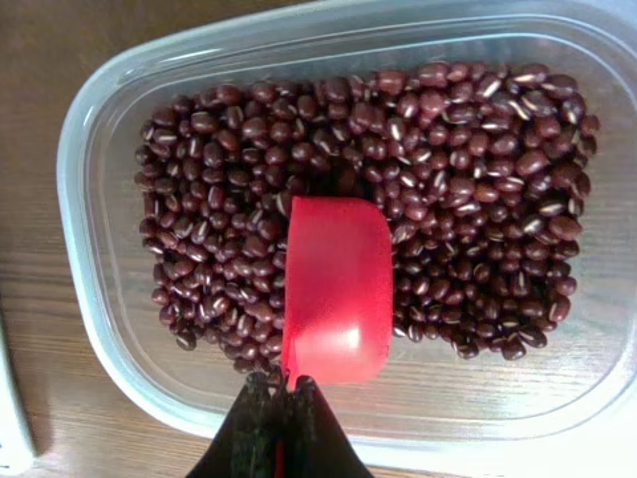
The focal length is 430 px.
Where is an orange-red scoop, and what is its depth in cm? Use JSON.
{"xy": [337, 329], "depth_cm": 10.6}
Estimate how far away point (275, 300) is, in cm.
14.0
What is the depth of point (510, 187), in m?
0.12
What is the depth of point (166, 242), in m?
0.14
